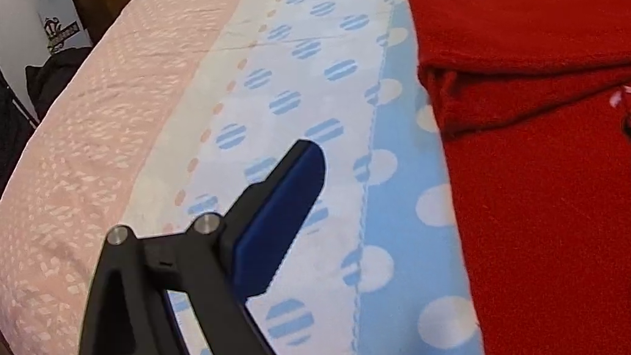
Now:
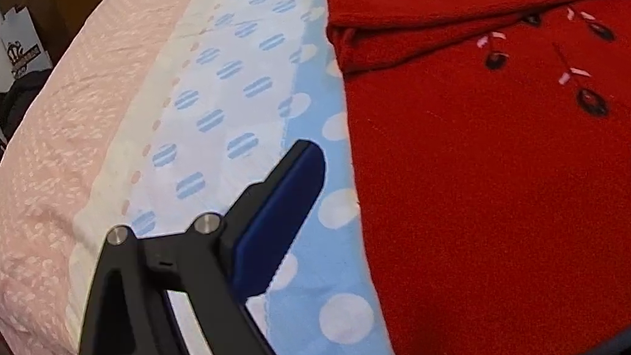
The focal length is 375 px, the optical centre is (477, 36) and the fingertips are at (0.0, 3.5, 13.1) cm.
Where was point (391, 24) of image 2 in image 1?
[504, 69]
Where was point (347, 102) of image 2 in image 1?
[449, 174]
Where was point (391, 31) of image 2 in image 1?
[503, 78]
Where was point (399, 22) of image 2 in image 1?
[513, 68]
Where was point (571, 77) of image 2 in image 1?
out of view
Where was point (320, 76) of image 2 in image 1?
[408, 127]
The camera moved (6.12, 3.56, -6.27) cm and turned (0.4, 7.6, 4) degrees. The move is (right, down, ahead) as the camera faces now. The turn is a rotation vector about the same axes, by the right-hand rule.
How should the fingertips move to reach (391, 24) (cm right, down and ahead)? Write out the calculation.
In image 1: (504, 69)
Lens distortion: small
With the camera's turn undone = (504, 69) rotated by (-0.4, -7.6, -4) degrees = (457, 71)
Shift in x = 457 − 391 = 66 px
Pixels from centre = 457 − 477 = -20 px
Depth = (focal length × move right − pixels from centre × move ahead) / shift = (375 × 6.12 − (-20) × (-6.27)) / 66 = (2295 − 125.4) / 66 = 2169.6 / 66 = 32.9 cm
Right of the camera ≈ -7.7 cm
Down from the camera ≈ -1.2 cm
Offset = (right, down, depth) − fingertips = (-7.7, -1.2, 32.9) − (0.0, 3.5, 13.1) = (-7.7, -4.7, 19.8) cm
Between the fingers? no
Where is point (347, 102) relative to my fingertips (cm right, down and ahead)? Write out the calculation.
In image 1: (449, 174)
Lens distortion: small
With the camera's turn undone = (449, 174) rotated by (-0.4, -7.6, -4) degrees = (408, 183)
Shift in y = 183 − 102 = 81 px
Pixels from centre = 183 − 36 = 147 px
Depth = (focal length × move down − pixels from centre × move ahead) / shift = (375 × 3.56 − 147 × (-6.27)) / 81 = (1335 − (-921.69)) / 81 = 2256.69 / 81 = 27.9 cm
Right of the camera ≈ -10.3 cm
Down from the camera ≈ 5.2 cm
Offset = (right, down, depth) − fingertips = (-10.3, 5.2, 27.9) − (0.0, 3.5, 13.1) = (-10.3, 1.7, 14.8) cm
Between the fingers? no
